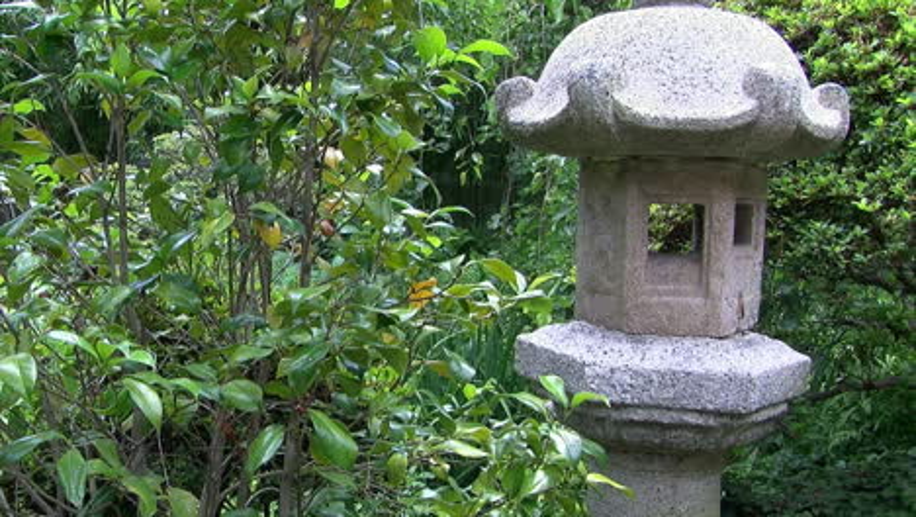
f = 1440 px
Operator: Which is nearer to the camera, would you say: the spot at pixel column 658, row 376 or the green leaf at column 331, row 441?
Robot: green leaf at column 331, row 441
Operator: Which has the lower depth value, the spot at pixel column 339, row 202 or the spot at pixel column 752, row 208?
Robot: spot at pixel column 339, row 202
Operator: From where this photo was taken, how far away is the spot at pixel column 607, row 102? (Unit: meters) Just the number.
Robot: 2.31
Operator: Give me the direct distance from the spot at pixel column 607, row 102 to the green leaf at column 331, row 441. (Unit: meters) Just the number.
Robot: 0.84
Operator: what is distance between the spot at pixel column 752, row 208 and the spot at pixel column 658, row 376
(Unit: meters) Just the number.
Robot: 0.39
